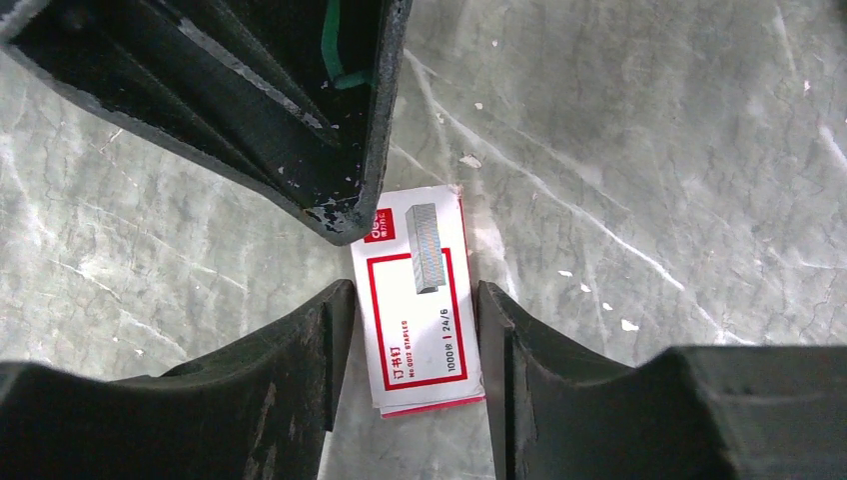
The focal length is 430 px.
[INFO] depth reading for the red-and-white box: 140mm.
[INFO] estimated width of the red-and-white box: 35mm.
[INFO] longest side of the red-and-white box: 73mm.
